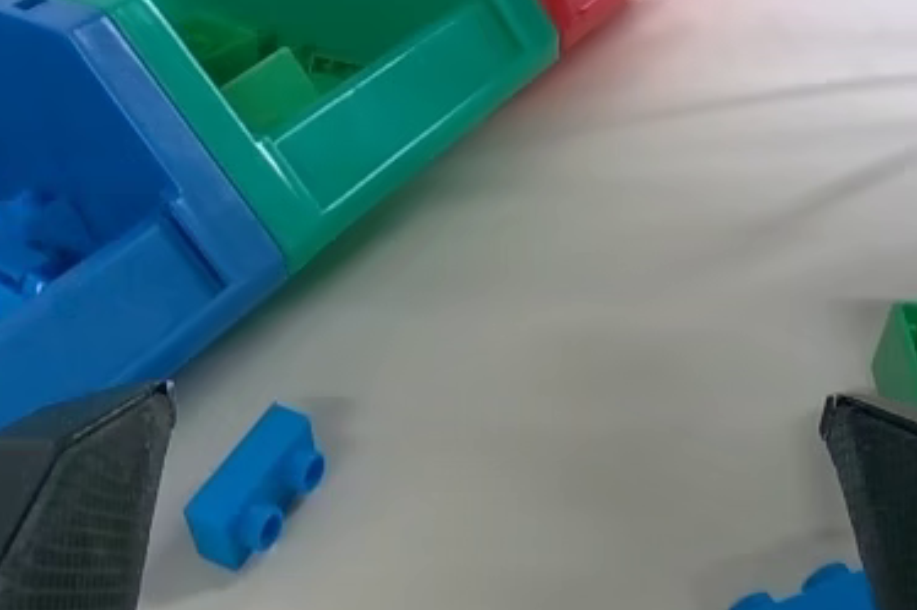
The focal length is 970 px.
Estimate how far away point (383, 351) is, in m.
0.23
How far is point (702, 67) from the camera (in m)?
0.32
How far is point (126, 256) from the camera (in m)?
0.19
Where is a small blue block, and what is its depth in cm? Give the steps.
Location: (273, 469)
Edge pixels: (204, 554), (310, 431)
Apparent size = √((310 - 204)² + (554 - 431)²) = 162 px
Real size ≈ 3.2 cm
Depth = focal length × real size / apparent size = 970 × 3.2 / 162 = 19.2 cm
